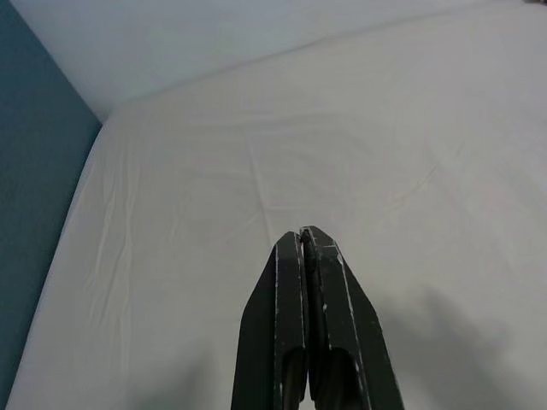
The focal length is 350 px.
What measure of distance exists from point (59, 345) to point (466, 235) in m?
0.55

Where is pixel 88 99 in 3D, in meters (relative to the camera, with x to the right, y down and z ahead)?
(-0.461, -0.256, 0.845)

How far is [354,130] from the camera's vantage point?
0.59 metres

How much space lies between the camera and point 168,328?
0.45 m

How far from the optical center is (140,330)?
0.46m

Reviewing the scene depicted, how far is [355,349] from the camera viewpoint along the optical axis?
64 mm

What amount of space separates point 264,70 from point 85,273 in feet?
1.91

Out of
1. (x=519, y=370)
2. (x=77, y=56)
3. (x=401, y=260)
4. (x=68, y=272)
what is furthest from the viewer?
(x=77, y=56)

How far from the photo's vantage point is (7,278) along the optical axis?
500 millimetres

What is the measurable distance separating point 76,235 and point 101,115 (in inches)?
15.30

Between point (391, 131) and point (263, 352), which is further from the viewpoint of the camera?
point (391, 131)

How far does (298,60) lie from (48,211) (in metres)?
0.62

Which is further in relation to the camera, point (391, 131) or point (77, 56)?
point (77, 56)

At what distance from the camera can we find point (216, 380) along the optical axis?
0.39 meters

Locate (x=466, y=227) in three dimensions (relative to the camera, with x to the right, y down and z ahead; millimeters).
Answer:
(227, 27, 422)

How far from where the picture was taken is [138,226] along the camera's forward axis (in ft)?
1.91

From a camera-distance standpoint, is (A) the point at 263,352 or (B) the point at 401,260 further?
(B) the point at 401,260

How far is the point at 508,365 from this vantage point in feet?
1.08

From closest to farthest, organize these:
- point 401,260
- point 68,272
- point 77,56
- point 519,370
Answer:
point 519,370
point 401,260
point 68,272
point 77,56

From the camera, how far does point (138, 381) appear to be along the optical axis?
0.42m

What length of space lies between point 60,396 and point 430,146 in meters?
0.60

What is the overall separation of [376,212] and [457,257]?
0.11 m

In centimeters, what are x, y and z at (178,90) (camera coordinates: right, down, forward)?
(-24.5, -27.9, 85.5)
